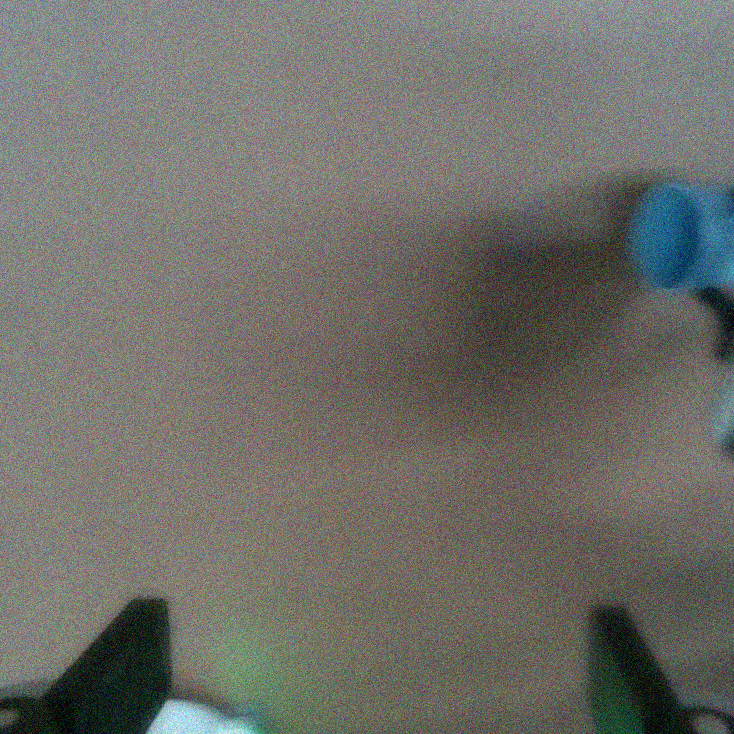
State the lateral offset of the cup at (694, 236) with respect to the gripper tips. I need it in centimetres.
right by 19.7 centimeters
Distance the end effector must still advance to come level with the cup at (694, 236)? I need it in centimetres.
~34.2 centimeters
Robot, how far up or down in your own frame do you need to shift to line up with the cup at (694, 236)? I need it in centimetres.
up by 13.0 centimeters
